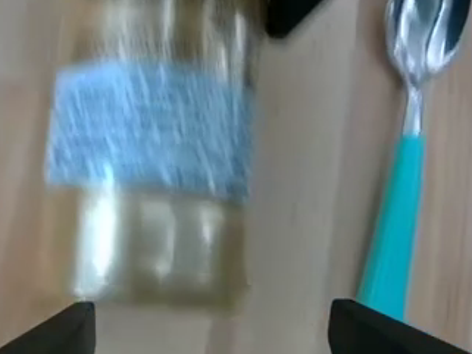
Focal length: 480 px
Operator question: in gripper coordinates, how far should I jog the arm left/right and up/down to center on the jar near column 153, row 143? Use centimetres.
left 1.4 centimetres; up 3.8 centimetres

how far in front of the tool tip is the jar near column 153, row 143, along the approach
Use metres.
about 0.012 metres

